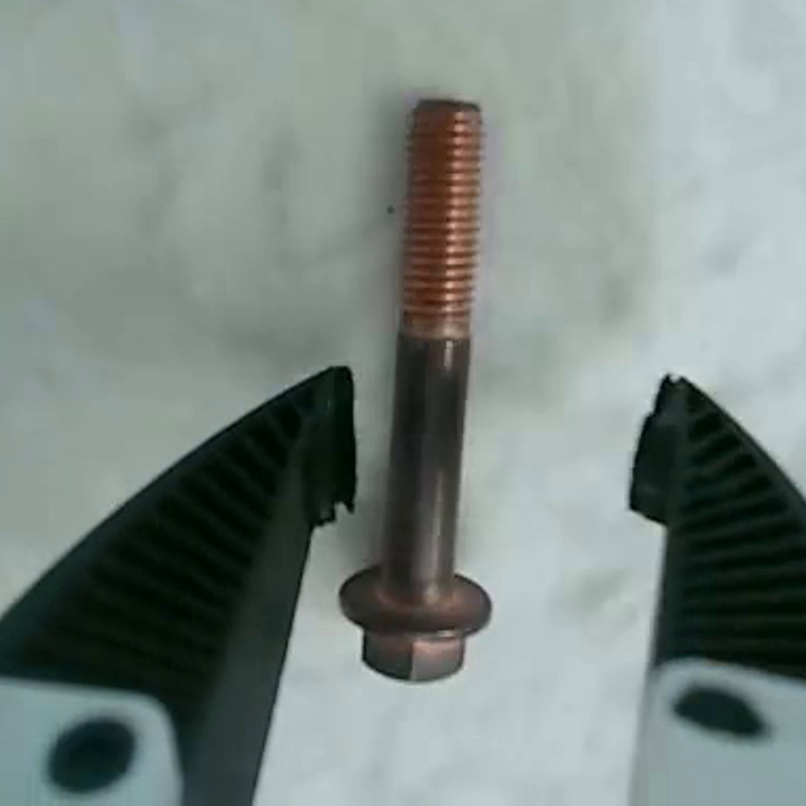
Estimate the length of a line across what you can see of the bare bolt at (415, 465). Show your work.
True size ≈ 7.8 cm
Endpoints: (415, 106), (415, 680)
Apparent size = 680 - 106 = 574 px
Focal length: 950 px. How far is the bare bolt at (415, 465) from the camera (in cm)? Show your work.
Depth = focal length · true size / apparent size = 950 · 7.8 / 574 = 12.9 cm
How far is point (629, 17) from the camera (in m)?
0.134
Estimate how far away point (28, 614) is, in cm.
8.9
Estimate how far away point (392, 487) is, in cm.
13.3
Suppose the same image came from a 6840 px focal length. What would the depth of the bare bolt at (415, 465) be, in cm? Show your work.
Depth = focal length · true size / apparent size = 6840 · 7.8 / 574 = 92.9 cm
